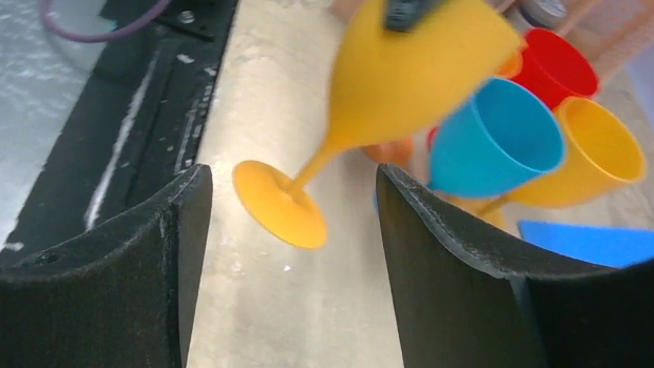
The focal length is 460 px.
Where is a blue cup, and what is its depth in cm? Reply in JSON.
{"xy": [486, 169], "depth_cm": 33.7}
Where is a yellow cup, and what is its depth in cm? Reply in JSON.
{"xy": [604, 145], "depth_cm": 40.4}
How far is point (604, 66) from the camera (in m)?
0.636
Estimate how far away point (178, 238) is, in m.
0.104
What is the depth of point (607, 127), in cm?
40.2
